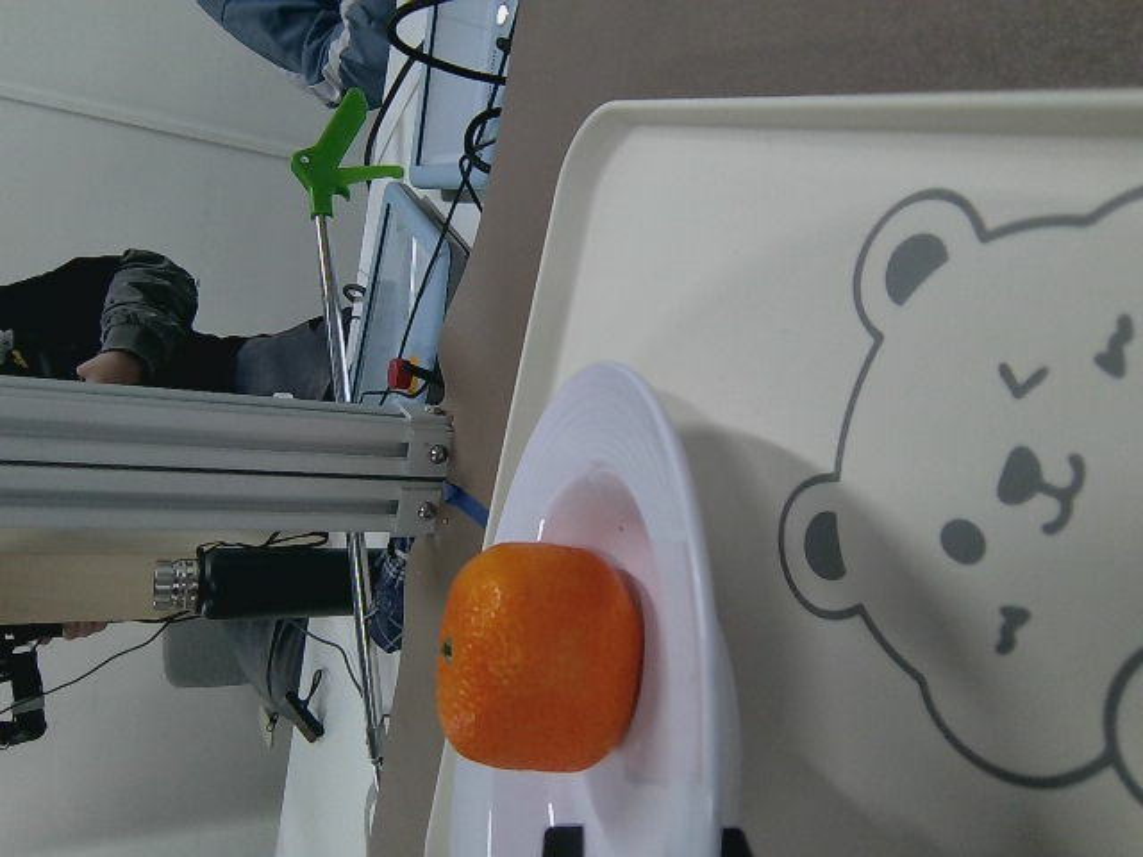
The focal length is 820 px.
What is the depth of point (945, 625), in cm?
16.9
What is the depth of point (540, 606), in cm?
21.5
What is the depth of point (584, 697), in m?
0.21
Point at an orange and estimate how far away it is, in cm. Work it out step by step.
Pixel: (542, 629)
Opposite edges: (529, 768), (550, 544)
Span in pixels = sqrt((550 - 529)^2 + (768 - 544)^2) = 225 px
Physical span: about 6.0 cm
Distance from the camera = focal length * physical span / span in pixels = 820 * 6.0 / 225 = 21.9 cm
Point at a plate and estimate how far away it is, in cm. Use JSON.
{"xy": [600, 482], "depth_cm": 24.7}
